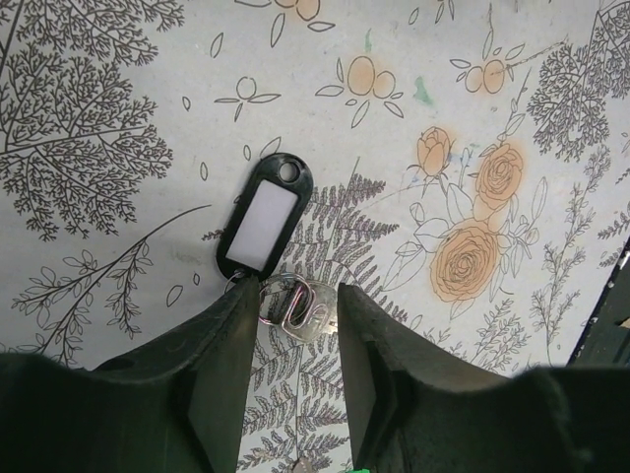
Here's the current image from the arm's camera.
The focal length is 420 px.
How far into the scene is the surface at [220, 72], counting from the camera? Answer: 5.1 in.
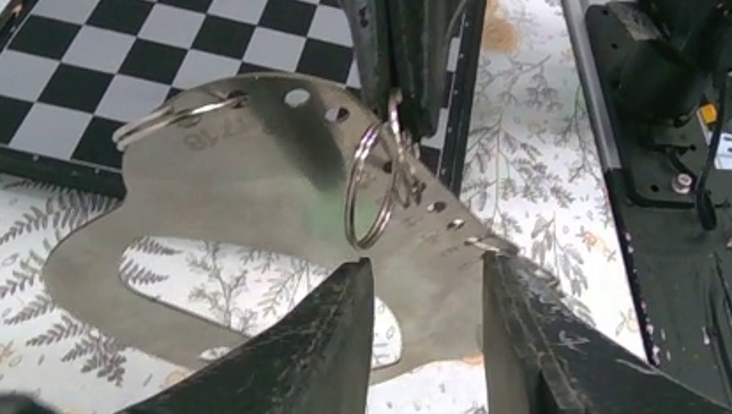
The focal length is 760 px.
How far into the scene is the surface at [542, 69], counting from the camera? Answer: 22.8 in.
